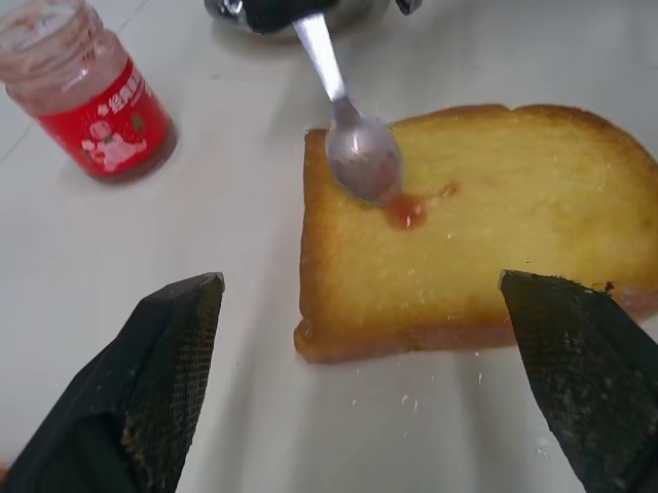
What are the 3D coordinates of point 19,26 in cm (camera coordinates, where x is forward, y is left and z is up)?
(18.1, 13.9, 10.3)

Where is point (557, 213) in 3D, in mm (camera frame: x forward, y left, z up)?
(135, -78, 13)

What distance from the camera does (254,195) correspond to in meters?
0.20

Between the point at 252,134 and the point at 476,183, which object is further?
the point at 252,134

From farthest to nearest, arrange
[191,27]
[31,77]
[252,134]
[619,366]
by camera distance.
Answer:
[191,27]
[252,134]
[31,77]
[619,366]

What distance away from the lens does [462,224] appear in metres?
0.14

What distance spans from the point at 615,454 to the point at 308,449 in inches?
3.75

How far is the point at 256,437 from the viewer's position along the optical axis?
0.14m

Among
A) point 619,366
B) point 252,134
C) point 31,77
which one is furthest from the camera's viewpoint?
point 252,134

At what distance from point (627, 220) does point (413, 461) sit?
0.10m

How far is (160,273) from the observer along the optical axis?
188 millimetres

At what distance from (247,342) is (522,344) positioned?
10.4 centimetres

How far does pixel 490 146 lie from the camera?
158mm

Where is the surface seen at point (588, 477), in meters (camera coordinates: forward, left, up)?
(0.069, -0.045, -0.039)

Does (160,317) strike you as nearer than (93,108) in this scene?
Yes

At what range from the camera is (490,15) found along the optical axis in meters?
0.25

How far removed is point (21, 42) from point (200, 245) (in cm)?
11.7

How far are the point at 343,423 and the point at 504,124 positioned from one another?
0.430 feet

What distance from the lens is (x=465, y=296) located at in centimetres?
12.9

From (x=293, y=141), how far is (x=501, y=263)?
0.13m

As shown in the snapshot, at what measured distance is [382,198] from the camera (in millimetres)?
154

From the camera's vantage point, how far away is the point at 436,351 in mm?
144

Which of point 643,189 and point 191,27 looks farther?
point 191,27
